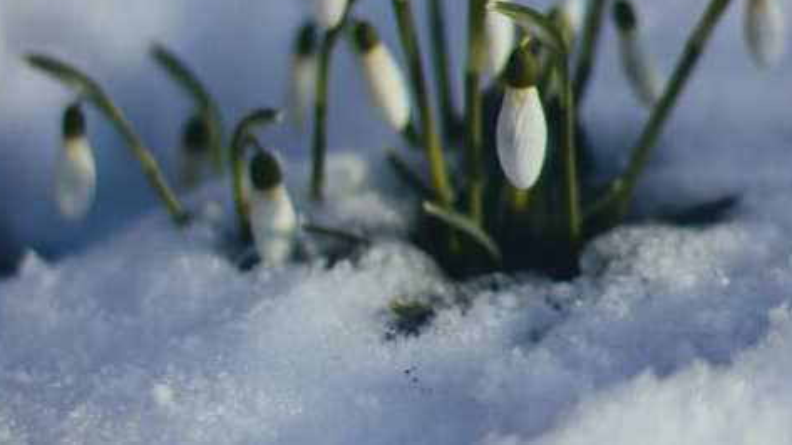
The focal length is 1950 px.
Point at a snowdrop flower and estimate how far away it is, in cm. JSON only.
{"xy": [521, 122], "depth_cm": 33.2}
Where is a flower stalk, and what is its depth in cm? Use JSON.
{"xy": [397, 4], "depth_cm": 35.2}
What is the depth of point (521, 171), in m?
0.335
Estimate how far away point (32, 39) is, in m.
0.466
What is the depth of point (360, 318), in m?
0.347
